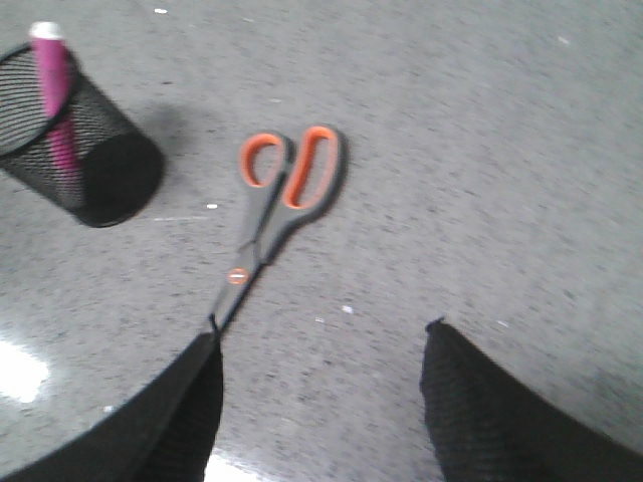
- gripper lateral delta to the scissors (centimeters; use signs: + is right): -2.9
